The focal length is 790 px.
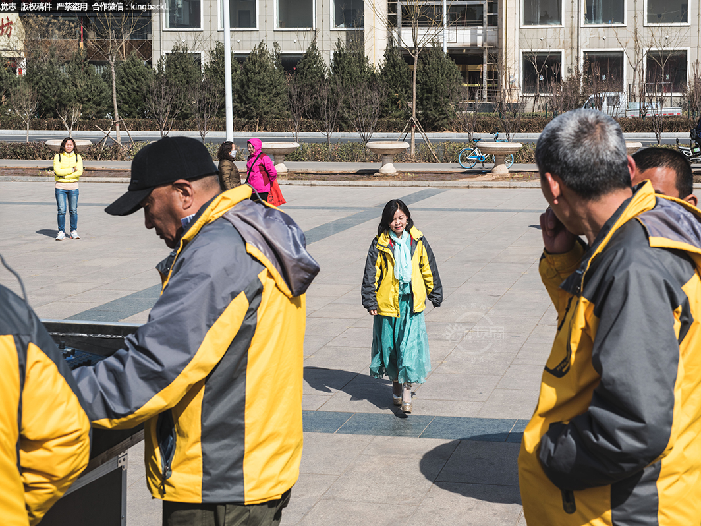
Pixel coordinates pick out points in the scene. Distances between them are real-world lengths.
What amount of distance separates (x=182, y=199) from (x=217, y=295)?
38 centimetres

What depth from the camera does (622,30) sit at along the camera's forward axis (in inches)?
1994

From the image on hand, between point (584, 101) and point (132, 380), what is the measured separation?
32.7m

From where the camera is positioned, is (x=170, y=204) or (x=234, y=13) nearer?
(x=170, y=204)

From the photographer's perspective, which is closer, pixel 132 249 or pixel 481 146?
pixel 132 249

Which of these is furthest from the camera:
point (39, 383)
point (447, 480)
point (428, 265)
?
point (428, 265)

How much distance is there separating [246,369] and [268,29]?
177 ft

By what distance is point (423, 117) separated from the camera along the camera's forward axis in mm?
40853

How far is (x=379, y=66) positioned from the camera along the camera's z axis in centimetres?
4466

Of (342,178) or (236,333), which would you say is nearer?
(236,333)

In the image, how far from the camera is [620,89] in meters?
37.9

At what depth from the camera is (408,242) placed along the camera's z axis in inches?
235

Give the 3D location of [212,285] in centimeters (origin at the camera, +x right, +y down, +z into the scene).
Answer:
(-38, 6, 219)

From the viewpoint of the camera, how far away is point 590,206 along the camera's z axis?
209cm

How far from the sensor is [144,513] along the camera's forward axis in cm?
424

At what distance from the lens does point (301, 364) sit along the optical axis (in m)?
2.61

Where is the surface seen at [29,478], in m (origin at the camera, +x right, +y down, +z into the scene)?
(-0.75, 0.50, 1.83)

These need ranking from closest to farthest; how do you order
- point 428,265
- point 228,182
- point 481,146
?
point 428,265
point 228,182
point 481,146

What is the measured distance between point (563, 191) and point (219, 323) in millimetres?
994

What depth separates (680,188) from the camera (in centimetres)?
299

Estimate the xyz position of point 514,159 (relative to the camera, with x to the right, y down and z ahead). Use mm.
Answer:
(5283, -3329, 25659)

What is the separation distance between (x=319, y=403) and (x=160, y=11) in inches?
2049

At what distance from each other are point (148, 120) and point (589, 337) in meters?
43.4
